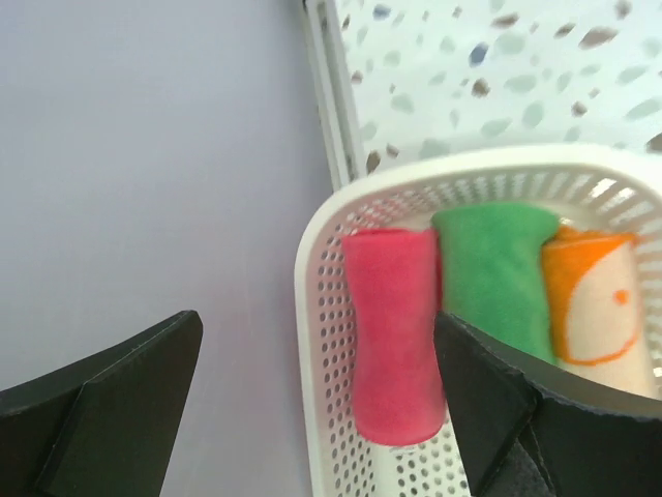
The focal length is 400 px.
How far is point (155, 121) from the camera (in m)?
0.214
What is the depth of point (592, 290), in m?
0.242
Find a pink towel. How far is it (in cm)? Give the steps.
Position in the image: (391, 264)
Endpoints: (389, 229), (403, 444)
Size in the image = √((403 − 389)² + (444 − 229)²) = 215 px
Actual size ≈ 15.2 cm
Distance = focal length × actual size / size in the image = 400 × 15.2 / 215 = 28.3 cm
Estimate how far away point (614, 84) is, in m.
0.281
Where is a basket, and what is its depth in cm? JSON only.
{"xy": [582, 181], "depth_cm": 23.1}
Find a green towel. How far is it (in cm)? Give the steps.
Position in the image: (490, 242)
Endpoints: (442, 281), (543, 283)
Size in the image = √((543 − 442)² + (283 − 281)²) = 101 px
Actual size ≈ 6.2 cm
Distance = focal length × actual size / size in the image = 400 × 6.2 / 101 = 24.6 cm
